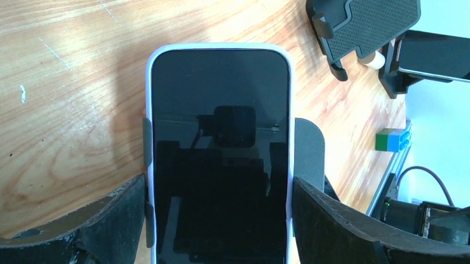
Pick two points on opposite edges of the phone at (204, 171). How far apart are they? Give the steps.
Actual size ≈ 7.2 cm
Edge pixels: (147, 171), (292, 171)
Size in the image = 292 - 147 = 145 px
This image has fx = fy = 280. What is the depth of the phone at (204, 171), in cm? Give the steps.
Distance from the camera = focal length * actual size / size in the image = 280 * 7.2 / 145 = 13.9 cm
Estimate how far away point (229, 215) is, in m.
0.139
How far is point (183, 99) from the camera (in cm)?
13.3
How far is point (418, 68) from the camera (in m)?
0.438
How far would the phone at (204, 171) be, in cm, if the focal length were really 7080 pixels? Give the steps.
Distance from the camera = focal length * actual size / size in the image = 7080 * 7.2 / 145 = 351.6 cm
